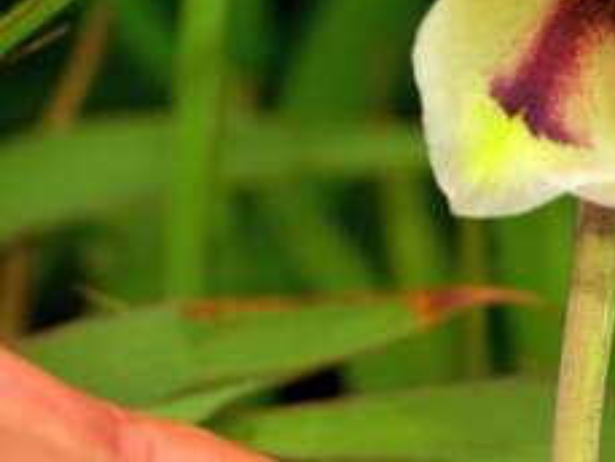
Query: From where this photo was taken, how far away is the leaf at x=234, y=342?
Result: 0.329 m.
